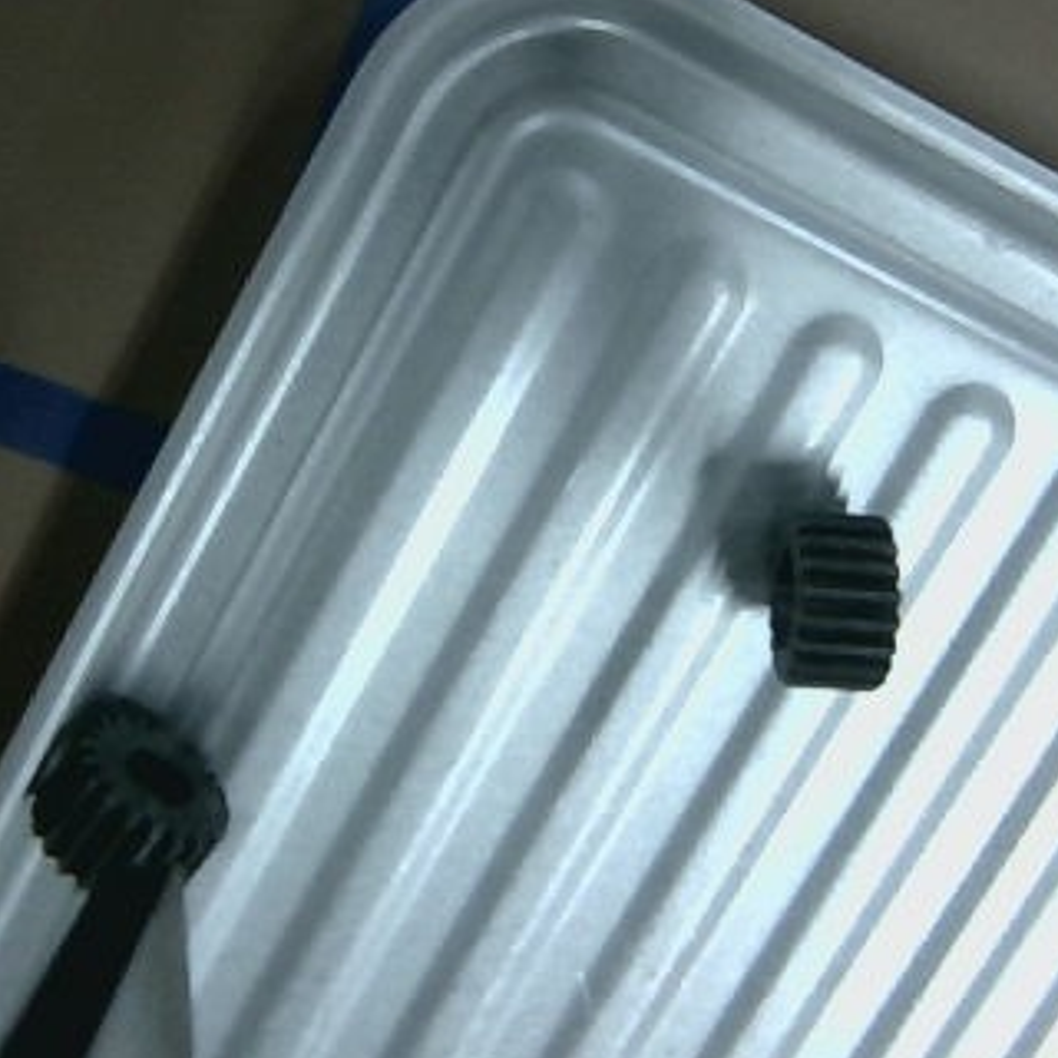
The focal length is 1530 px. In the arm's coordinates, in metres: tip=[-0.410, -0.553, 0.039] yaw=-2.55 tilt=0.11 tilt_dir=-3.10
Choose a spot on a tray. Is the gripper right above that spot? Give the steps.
Tray: pixel (629, 272)
Going straight down, the gripper lands at: (594, 741)
Gap right in the image ≈ 0.004 m
Gap up in the image ≈ 0.062 m
Image right, in the arm's axes = (cos(yaw), sin(yaw)) = (cos(-2.55), sin(-2.55)) = (-0.830, -0.558)
Image up, in the arm's axes = (-sin(yaw), cos(yaw)) = (0.558, -0.830)
Move = gap right × image right + gap up × image up = 0.004 × (-0.830, -0.558) + 0.062 × (0.558, -0.830) = (0.031, -0.054) m
New position = tip + move = (-0.410, -0.553) + (0.031, -0.054) = (-0.379, -0.607) m
Distance to move = √(0.031² + (-0.054)²) = 0.062 m
Lined up (within 0.02 m)? 0.062 ≥ 0.02, so no
